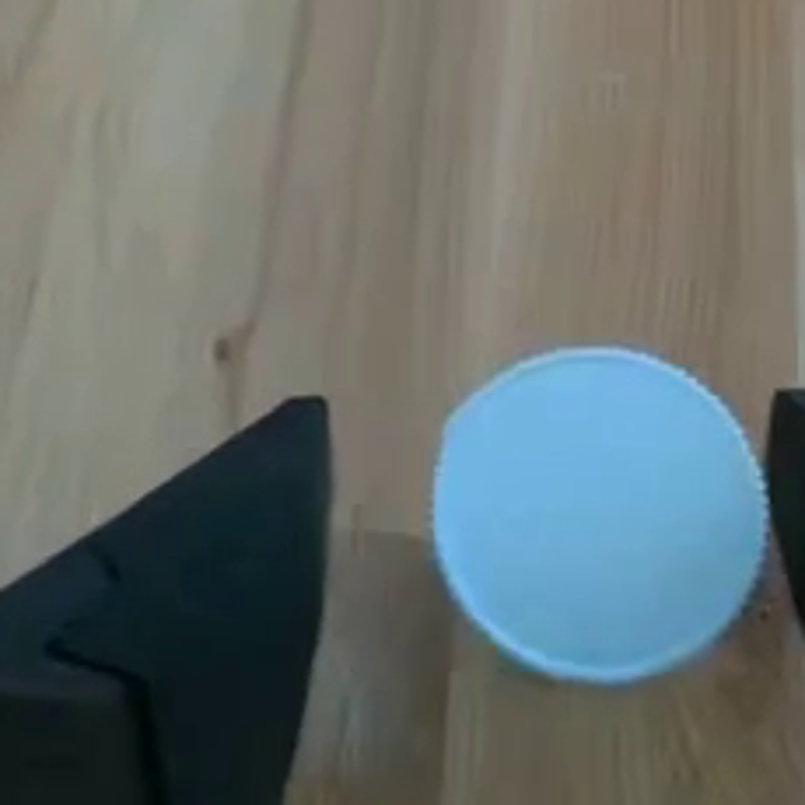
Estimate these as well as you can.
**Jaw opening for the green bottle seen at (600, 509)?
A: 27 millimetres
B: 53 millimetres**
A: 27 millimetres

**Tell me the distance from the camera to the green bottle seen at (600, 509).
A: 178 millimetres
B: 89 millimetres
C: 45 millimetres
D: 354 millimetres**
B: 89 millimetres

